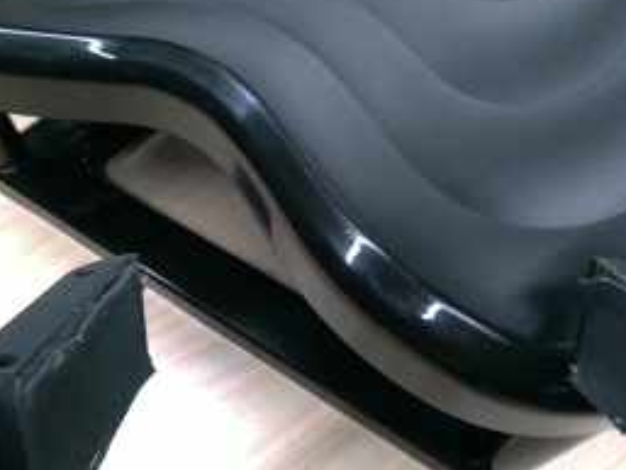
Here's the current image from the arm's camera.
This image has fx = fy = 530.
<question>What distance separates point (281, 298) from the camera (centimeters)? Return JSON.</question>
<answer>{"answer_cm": 20.8}</answer>
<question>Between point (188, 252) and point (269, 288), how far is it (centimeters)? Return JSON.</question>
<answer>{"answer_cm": 3.8}</answer>
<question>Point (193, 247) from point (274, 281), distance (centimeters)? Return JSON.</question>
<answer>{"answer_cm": 3.7}</answer>
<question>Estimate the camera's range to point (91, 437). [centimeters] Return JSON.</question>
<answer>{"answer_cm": 7.6}</answer>
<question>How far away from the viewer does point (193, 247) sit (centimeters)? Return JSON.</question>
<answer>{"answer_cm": 22.0}</answer>
